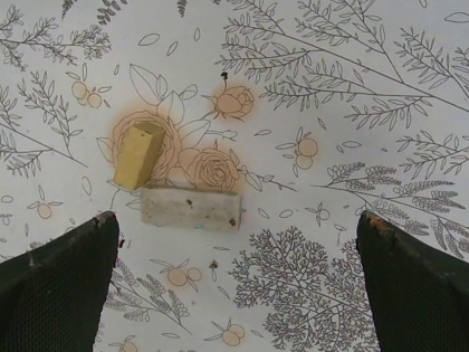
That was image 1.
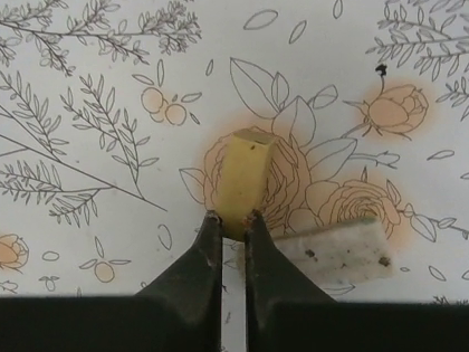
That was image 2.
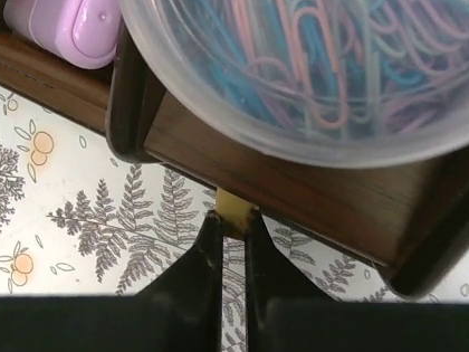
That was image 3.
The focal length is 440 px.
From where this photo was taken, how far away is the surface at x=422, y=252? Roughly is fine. roughly 0.10m
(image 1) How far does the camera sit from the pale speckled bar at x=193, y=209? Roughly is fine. roughly 0.23m
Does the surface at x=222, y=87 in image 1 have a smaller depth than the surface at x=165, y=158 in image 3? no
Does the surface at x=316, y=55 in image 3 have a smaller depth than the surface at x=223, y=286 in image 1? yes
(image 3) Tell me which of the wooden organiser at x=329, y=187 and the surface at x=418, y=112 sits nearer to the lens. the surface at x=418, y=112
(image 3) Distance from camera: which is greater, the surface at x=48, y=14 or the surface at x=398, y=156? the surface at x=48, y=14
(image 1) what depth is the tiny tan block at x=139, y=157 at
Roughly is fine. roughly 0.22m
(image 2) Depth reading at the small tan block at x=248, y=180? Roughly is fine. roughly 0.14m
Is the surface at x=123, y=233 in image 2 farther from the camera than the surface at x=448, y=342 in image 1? yes
